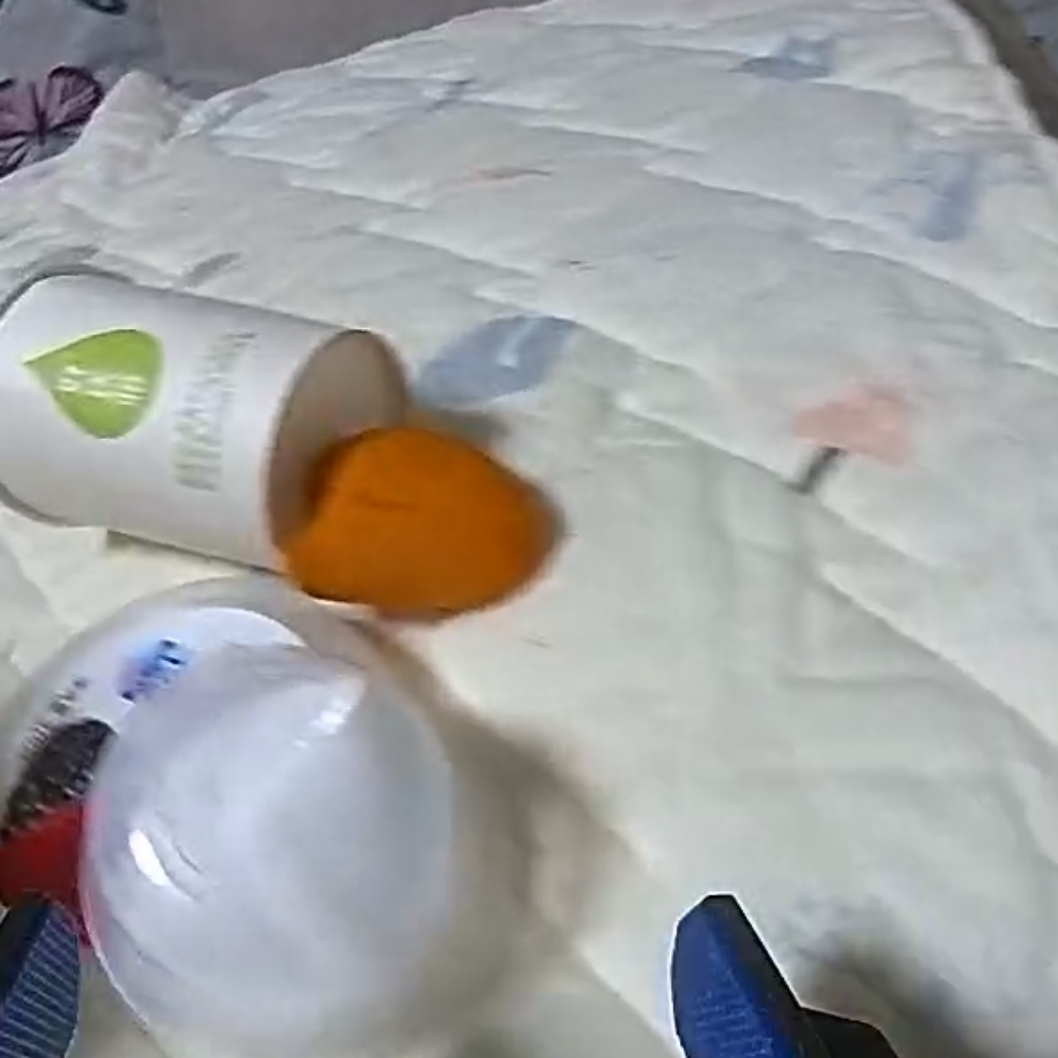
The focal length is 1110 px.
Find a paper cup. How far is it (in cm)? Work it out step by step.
Location: (162, 443)
Edge pixels: (158, 546), (214, 300)
Size in pixels = sqrt((214 - 158)**2 + (546 - 300)**2) = 252 px
True size ~ 5.4 cm
Distance = focal length * true size / size in pixels = 1110 * 5.4 / 252 = 23.8 cm
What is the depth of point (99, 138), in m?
0.533
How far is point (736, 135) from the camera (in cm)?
31.8
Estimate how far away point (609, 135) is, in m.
0.349
